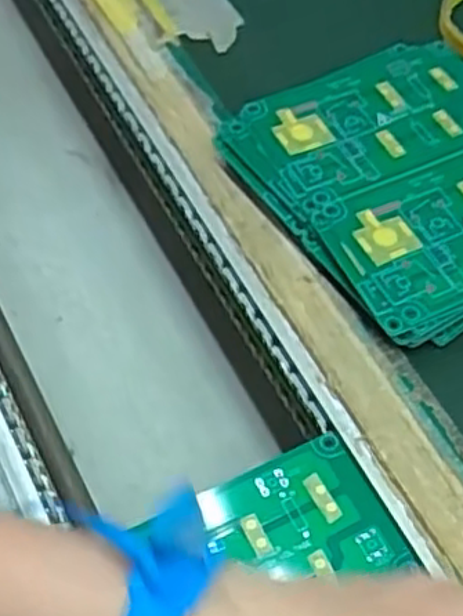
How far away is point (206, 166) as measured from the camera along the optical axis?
18.93 inches

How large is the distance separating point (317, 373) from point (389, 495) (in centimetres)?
7.6

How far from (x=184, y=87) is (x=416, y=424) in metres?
0.27

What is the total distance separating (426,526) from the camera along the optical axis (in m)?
0.34

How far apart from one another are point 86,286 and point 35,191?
10.7 centimetres

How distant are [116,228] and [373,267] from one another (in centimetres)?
26.8

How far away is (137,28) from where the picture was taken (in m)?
0.55

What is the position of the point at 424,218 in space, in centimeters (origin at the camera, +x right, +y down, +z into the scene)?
(10.0, -4.4, 42.2)

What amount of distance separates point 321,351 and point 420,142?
5.39 inches

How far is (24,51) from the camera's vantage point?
29.71 inches

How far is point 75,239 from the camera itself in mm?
621

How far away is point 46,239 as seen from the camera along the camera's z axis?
0.62 metres

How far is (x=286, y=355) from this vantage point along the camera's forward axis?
415 millimetres

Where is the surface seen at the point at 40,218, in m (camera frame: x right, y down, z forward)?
(-0.138, -0.061, 0.637)

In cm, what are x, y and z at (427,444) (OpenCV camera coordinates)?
(9.2, 6.3, 36.5)

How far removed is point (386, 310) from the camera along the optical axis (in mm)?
388

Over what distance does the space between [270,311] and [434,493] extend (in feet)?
0.43

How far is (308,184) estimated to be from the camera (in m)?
0.44
